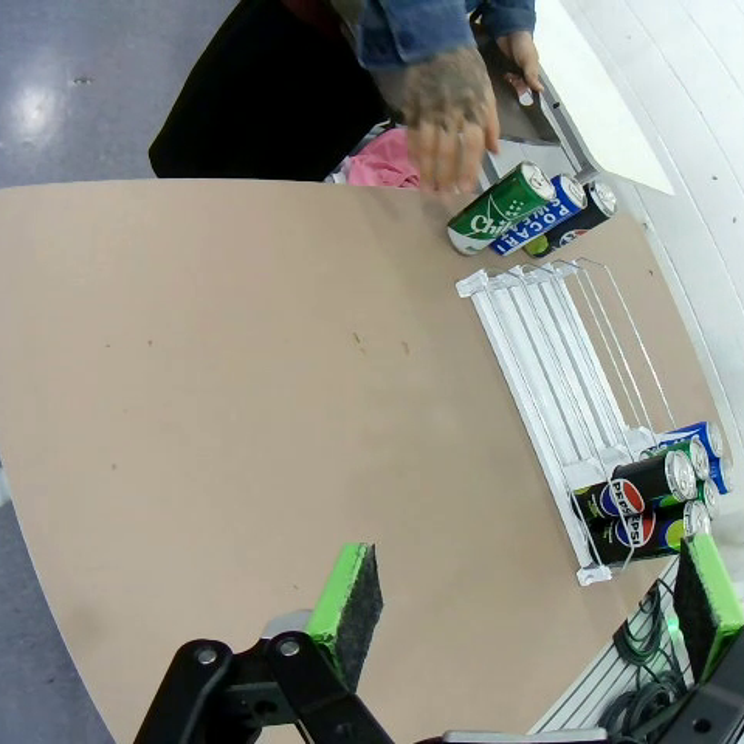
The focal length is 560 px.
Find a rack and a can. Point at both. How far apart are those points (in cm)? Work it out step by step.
Rack: pixel (563, 334), depth ~ 74.5 cm
Can: pixel (526, 189), depth ~ 56.2 cm
Difference across the image ~ 15.7 cm
Depth difference = 74.5 - 56.2 = 18.3 cm
Total distance = sqrt(difference across the image**2 + depth difference**2) = sqrt(15.7**2 + 18.3**2) = 24.1 cm
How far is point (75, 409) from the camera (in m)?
0.32
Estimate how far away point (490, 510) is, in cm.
55.2
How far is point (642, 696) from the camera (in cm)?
81.9
